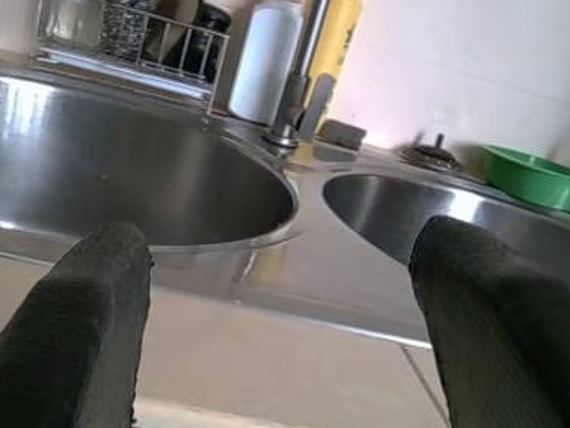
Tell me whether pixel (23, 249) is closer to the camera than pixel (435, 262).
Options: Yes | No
No

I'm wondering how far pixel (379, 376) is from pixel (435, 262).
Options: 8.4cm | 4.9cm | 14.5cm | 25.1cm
14.5cm

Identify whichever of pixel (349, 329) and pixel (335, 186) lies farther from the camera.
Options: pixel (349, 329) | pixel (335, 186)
pixel (335, 186)

